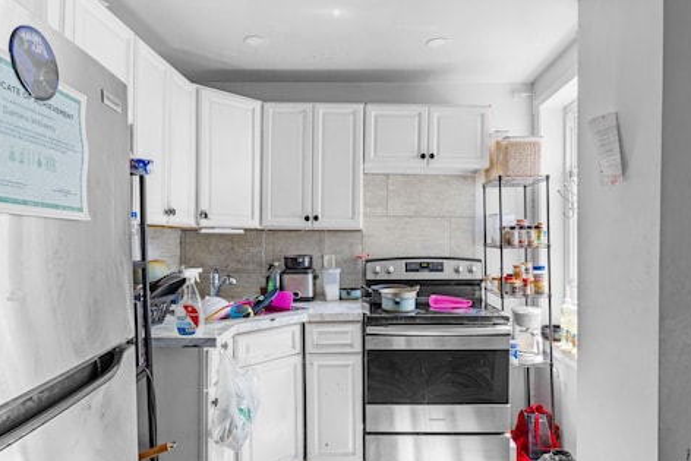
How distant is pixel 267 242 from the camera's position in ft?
10.3

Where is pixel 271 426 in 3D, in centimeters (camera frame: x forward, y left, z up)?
(229, 37, -100)

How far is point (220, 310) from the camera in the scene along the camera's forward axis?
2254 mm

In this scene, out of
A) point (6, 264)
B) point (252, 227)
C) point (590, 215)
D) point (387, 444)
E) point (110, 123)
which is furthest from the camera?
point (252, 227)

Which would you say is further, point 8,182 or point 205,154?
point 205,154

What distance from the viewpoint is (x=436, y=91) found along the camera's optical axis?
3159 mm

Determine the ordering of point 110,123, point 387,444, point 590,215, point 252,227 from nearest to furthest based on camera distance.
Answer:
point 110,123
point 590,215
point 387,444
point 252,227

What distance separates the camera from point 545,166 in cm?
293

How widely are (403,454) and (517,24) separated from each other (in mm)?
2314

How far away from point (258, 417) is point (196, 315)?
2.12 feet

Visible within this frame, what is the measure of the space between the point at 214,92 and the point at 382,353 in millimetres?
1773

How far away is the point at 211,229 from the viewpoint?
8.94ft

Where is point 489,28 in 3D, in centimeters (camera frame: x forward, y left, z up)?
(237, -74, 103)

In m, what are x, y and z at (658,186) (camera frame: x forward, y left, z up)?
(1.42, -1.00, 0.14)

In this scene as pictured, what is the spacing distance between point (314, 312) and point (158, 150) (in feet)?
3.77

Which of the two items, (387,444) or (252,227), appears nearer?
(387,444)

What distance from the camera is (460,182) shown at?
3148 millimetres

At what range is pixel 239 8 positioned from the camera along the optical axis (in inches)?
86.7

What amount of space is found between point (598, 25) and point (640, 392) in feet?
4.65

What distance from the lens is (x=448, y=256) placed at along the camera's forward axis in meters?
3.08

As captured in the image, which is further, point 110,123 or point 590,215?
point 590,215

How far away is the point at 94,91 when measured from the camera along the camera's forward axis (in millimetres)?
759

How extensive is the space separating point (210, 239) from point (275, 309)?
2.87 ft
